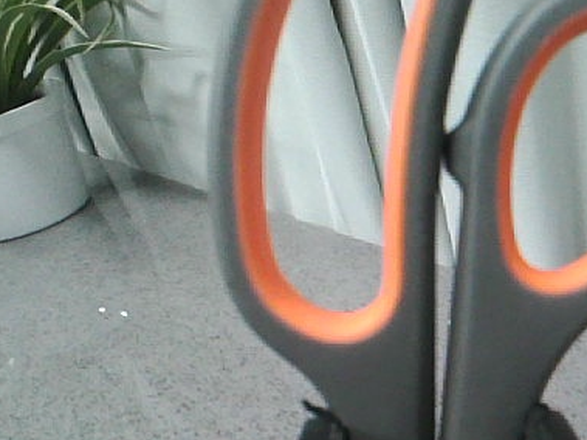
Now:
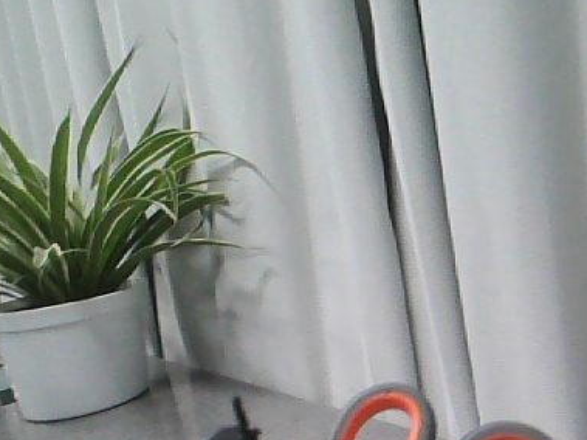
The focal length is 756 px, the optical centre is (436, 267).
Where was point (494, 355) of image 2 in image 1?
hidden
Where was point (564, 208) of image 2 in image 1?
hidden
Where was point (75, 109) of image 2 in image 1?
out of view
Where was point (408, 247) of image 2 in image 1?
[358, 56]
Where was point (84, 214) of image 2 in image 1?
out of view
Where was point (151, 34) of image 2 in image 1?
out of view
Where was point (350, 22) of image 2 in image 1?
out of view
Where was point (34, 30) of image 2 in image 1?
out of view
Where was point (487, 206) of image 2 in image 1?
hidden
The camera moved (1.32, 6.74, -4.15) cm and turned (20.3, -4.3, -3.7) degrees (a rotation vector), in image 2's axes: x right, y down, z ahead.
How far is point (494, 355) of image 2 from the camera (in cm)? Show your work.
In image 1: hidden, so can't triangulate
Depth by eye ≈ 57.6 cm
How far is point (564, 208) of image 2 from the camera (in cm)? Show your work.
In image 1: hidden, so can't triangulate
Depth by eye ≈ 53.4 cm
